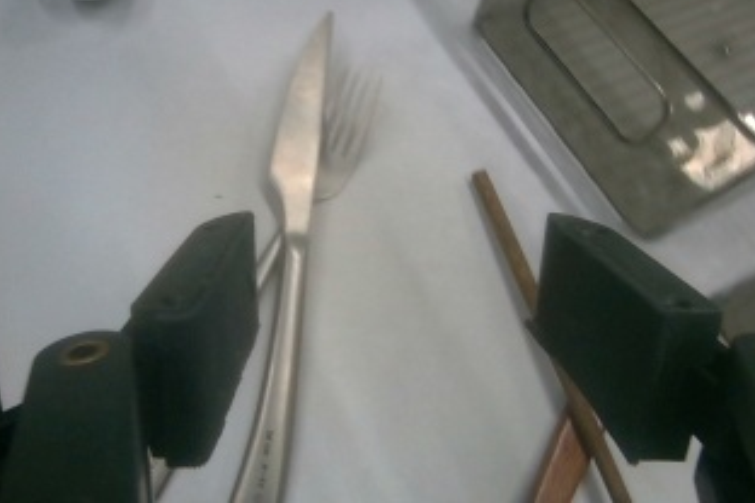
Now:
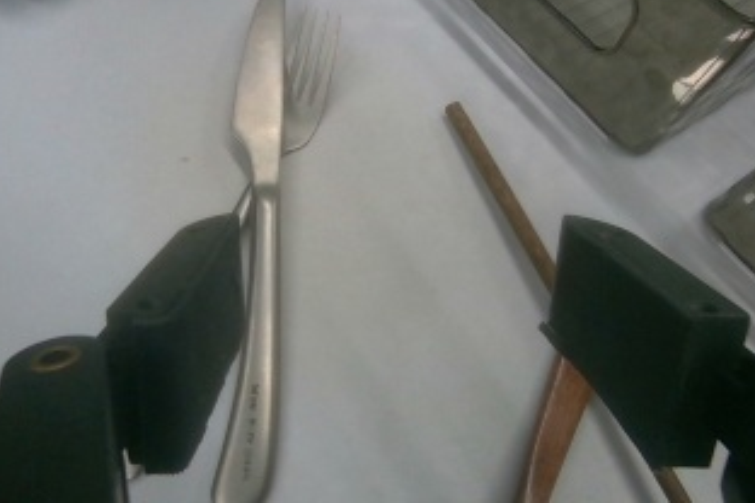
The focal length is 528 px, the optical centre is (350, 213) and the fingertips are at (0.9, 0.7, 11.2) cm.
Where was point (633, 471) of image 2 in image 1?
out of view
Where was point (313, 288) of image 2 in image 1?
[331, 340]
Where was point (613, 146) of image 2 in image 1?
[625, 226]
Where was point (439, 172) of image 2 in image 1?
[460, 237]
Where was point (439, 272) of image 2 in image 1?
[452, 336]
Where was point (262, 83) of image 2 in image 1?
[300, 131]
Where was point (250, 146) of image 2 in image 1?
[284, 193]
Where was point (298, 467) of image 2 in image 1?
out of view
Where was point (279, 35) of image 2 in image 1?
[321, 84]
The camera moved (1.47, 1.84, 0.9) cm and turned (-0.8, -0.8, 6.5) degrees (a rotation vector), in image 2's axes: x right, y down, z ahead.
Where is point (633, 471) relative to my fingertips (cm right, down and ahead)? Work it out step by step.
Same point in image 1: out of view, so can't triangulate
Depth ≈ 17.2 cm
Right of the camera = (x - centre x) * depth / focal length = (633 - 350) * 17.2 / 528 = 9.2 cm
Down from the camera = (y - centre y) * depth / focal length = (471 - 213) * 17.2 / 528 = 8.4 cm
From the fingertips = (right, down, depth) - fingertips = (9.2, 8.4, 17.2) - (0.9, 0.7, 11.2) = (8.3, 7.7, 6.0) cm
Would closing now pinch that exact spot? no
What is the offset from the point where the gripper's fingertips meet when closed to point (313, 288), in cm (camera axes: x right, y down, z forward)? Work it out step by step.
Same point in image 1: (331, 340)
Lens distortion: small
Corrected for the turn = (331, 340) rotated by (0.8, 0.8, -6.5) degrees = (352, 333)
Parallax in y = 333 - 288 = 45 px
Pixels from centre = 333 - 213 = 120 px
Depth = (focal length * move down - pixels from centre * move ahead) / parallax = (528 * 1.84 - 120 * 0.9) / 45 = (971.52 - 108) / 45 = 863.52 / 45 = 19.2 cm
Right of the camera = (x - centre x) * depth / focal length = (313 - 350) * 19.2 / 528 = -1.3 cm
Down from the camera = (y - centre y) * depth / focal length = (288 - 213) * 19.2 / 528 = 2.7 cm
From the fingertips = (right, down, depth) - fingertips = (-1.3, 2.7, 19.2) - (0.9, 0.7, 11.2) = (-2.2, 2.0, 8.0) cm
Would closing now pinch that exact spot? no
